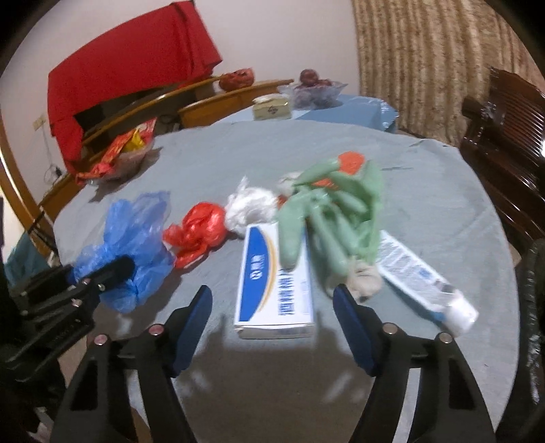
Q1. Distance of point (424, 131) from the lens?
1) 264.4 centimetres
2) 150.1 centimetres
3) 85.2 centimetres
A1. 2

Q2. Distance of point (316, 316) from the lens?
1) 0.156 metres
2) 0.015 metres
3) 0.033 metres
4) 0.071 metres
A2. 1

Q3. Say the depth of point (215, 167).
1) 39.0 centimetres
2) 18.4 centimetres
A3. 1

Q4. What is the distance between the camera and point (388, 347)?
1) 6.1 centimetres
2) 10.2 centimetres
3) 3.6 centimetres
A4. 1

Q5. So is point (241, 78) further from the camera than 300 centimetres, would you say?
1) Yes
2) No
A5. 2

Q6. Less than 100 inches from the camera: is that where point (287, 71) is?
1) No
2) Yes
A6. 2

